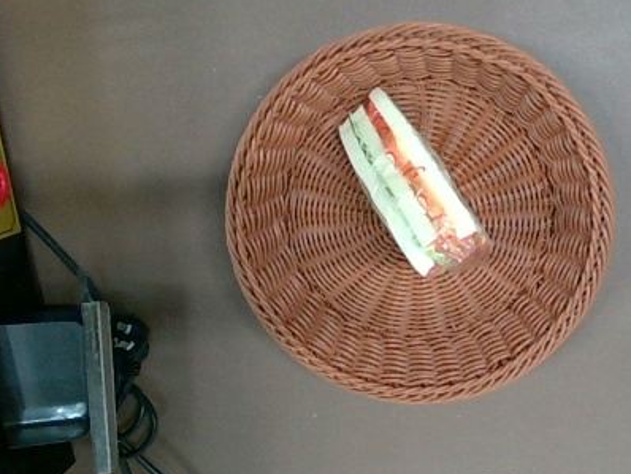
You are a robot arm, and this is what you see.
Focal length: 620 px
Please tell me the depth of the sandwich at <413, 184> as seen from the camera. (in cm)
41.1 cm
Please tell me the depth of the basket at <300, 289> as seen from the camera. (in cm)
52.0 cm
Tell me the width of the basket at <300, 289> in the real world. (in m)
0.290 m
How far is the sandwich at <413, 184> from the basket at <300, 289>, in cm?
16.2 cm
